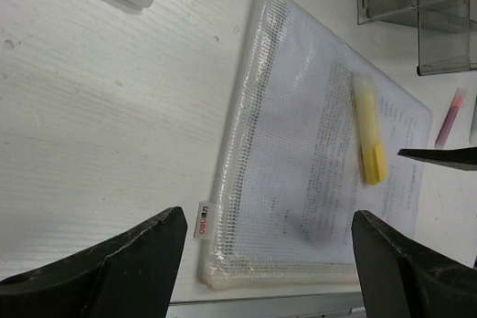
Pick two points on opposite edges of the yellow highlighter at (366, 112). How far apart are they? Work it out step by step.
True span: about 11.8 cm
Opposite edges: (361, 73), (377, 183)
Apparent span = sqrt((377 - 361)^2 + (183 - 73)^2) = 111 px
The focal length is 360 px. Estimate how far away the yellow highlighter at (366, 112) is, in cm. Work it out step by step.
Distance = focal length * true span / apparent span = 360 * 11.8 / 111 = 38.3 cm
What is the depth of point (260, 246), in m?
0.297
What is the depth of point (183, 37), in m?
0.238
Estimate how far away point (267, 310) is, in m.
0.322
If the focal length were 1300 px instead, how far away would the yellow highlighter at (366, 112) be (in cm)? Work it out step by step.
Distance = focal length * true span / apparent span = 1300 * 11.8 / 111 = 138.2 cm
